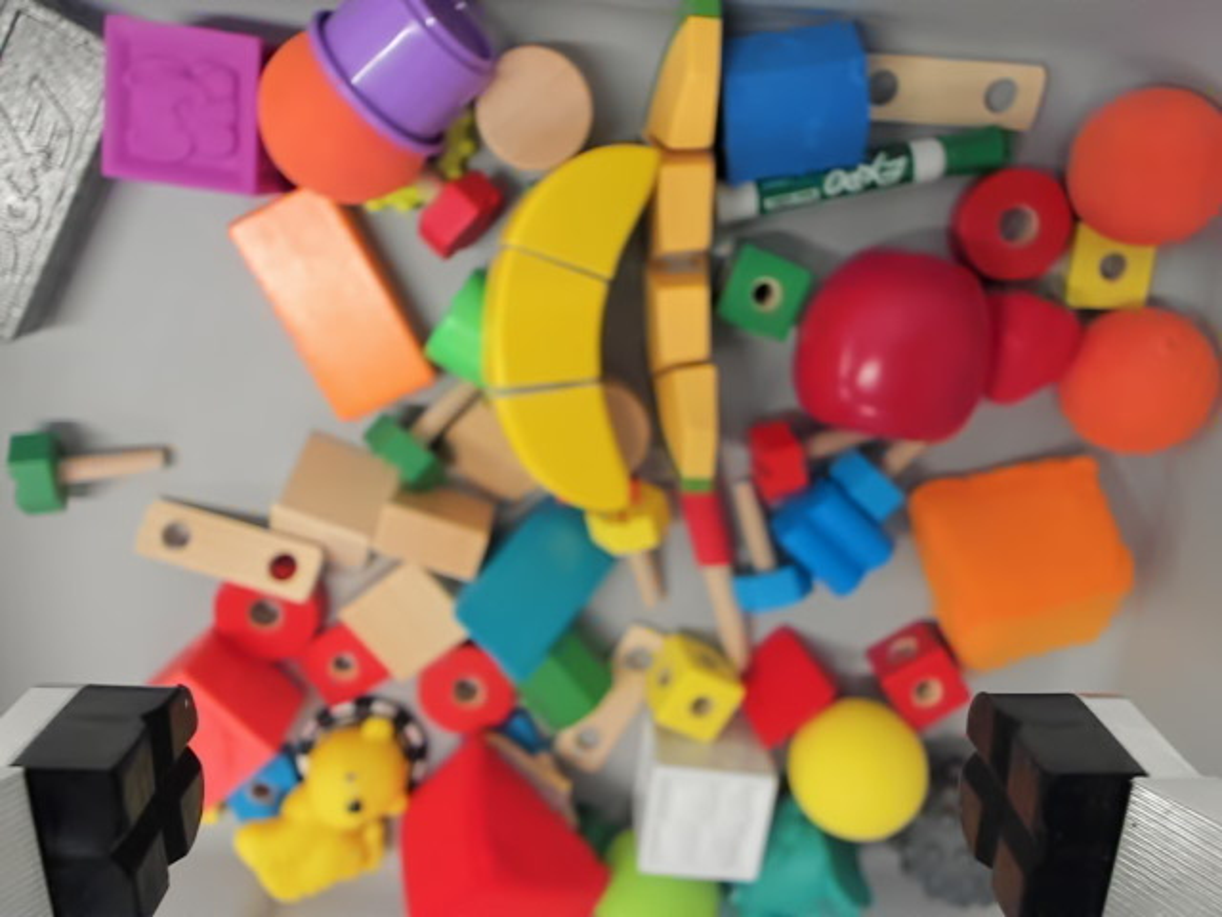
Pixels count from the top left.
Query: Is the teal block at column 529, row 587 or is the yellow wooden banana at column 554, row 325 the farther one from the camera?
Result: The teal block
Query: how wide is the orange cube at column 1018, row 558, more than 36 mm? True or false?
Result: True
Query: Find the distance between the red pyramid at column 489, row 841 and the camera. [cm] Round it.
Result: Around 41 cm
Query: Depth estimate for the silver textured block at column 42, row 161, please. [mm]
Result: Around 381 mm
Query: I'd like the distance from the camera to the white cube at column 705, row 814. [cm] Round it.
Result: Around 42 cm
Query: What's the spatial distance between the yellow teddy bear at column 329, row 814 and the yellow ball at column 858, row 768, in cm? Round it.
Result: Around 23 cm
